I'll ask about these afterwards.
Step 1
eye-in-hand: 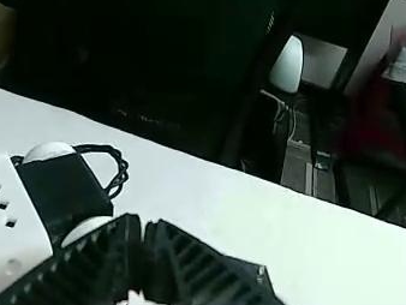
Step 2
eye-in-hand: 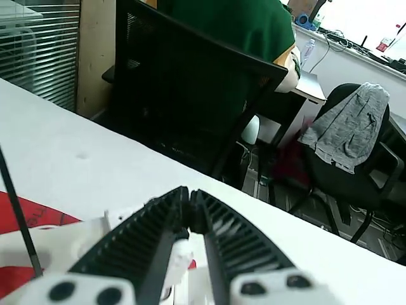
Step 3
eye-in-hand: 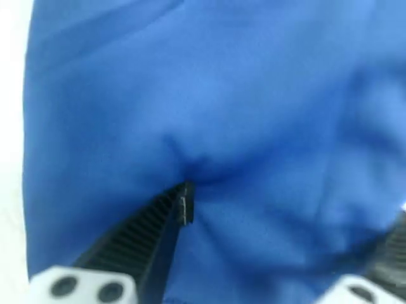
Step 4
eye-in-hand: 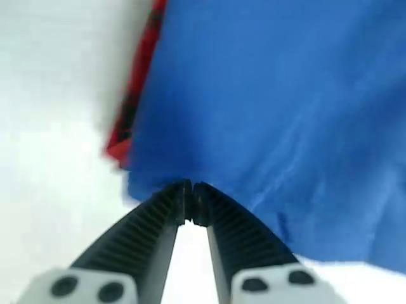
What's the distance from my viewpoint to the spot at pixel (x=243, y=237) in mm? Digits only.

96

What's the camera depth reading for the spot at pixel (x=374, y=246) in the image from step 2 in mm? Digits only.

1872

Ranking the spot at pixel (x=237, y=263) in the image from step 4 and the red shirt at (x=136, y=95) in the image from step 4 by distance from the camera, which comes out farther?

red shirt at (x=136, y=95) in the image from step 4

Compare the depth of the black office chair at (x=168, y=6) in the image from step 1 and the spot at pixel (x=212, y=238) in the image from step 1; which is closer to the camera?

spot at pixel (x=212, y=238) in the image from step 1

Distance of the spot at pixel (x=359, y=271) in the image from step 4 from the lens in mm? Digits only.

232

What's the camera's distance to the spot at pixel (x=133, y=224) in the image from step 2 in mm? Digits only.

109

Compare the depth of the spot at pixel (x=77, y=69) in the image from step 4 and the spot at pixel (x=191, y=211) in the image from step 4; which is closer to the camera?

spot at pixel (x=191, y=211) in the image from step 4

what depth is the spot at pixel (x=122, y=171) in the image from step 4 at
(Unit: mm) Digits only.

180

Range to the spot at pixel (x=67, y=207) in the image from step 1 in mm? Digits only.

201

